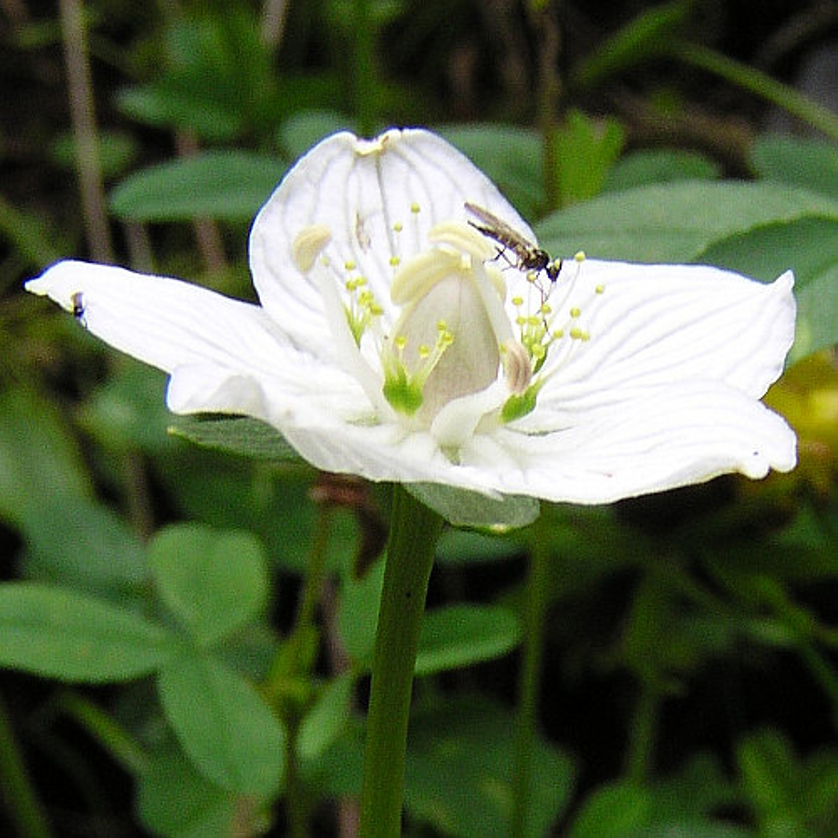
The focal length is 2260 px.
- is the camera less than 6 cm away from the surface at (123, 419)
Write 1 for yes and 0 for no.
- 0
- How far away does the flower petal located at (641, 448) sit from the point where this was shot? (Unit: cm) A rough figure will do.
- 7 cm.
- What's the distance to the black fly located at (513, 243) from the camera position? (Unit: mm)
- 81 mm.
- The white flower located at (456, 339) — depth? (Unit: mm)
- 79 mm.
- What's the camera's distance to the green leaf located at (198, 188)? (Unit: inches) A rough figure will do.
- 4 in.
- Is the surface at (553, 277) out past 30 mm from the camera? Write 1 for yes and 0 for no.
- 1
